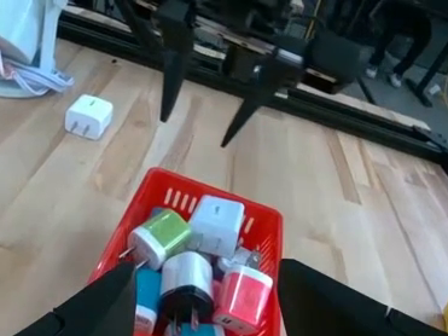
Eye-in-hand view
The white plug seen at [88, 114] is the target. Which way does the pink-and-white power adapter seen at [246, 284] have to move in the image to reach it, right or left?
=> left
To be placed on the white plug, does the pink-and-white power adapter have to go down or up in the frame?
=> up
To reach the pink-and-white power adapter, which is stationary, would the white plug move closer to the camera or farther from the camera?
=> closer
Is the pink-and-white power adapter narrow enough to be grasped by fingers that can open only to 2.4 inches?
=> Yep
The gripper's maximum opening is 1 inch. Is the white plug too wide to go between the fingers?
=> Yep
